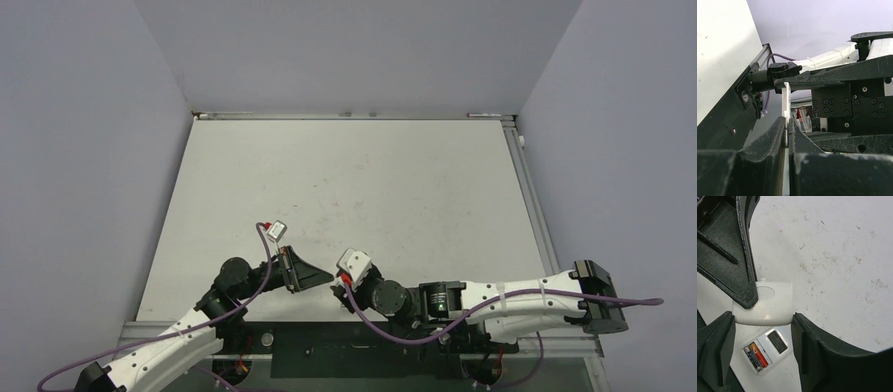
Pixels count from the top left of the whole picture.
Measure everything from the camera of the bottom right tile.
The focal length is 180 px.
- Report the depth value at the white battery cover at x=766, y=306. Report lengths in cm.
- The z-distance from the camera to the white battery cover at x=766, y=306 is 13.8 cm.
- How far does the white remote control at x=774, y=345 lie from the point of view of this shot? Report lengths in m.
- The white remote control at x=774, y=345 has a depth from the camera of 0.294 m.
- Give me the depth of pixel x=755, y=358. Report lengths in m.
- Pixel x=755, y=358 has a depth from the camera of 0.284 m.
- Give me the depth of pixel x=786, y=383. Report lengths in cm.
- The depth of pixel x=786, y=383 is 29.5 cm.
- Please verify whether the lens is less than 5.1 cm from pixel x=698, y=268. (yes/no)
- No
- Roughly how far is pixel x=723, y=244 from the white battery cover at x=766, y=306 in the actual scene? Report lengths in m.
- Between pixel x=723, y=244 and the white battery cover at x=766, y=306, the distance is 0.060 m.
